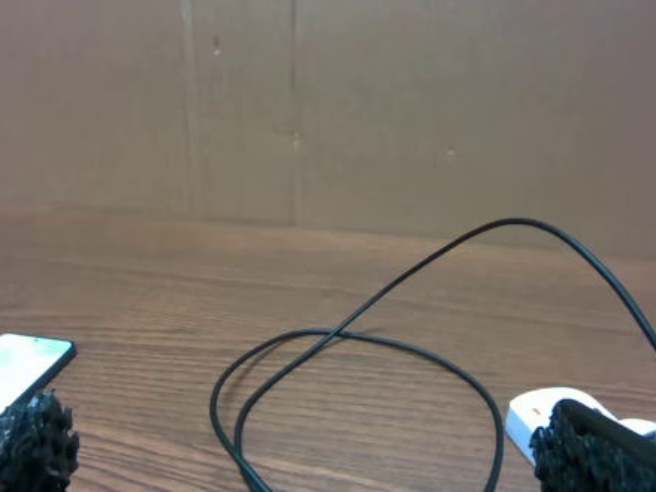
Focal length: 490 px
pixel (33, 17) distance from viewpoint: 62.0 centimetres
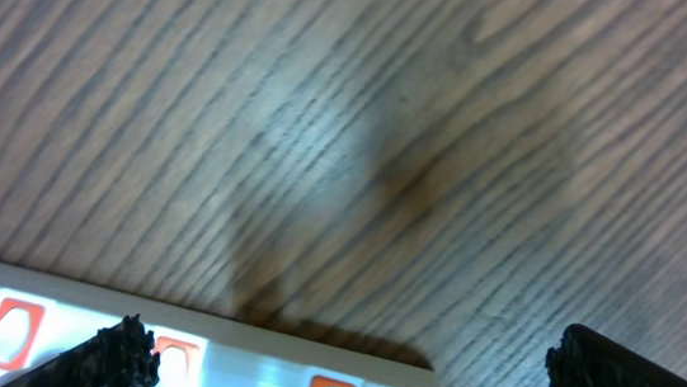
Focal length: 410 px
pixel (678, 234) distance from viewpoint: 14.0 centimetres
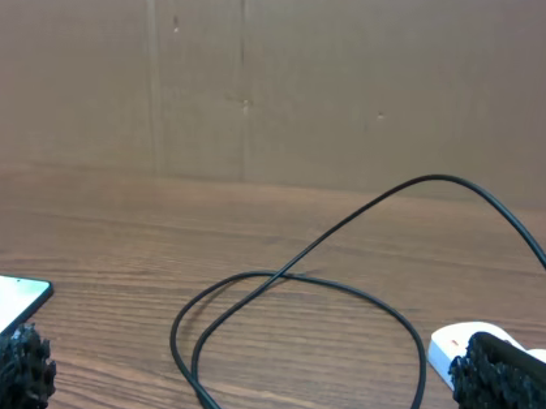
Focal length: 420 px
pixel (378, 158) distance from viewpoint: 60.4 centimetres
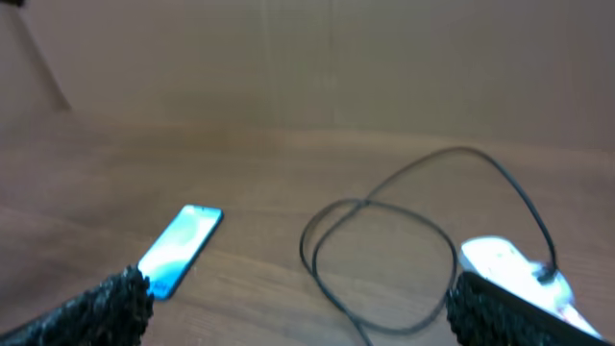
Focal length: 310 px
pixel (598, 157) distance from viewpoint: 53.2 centimetres
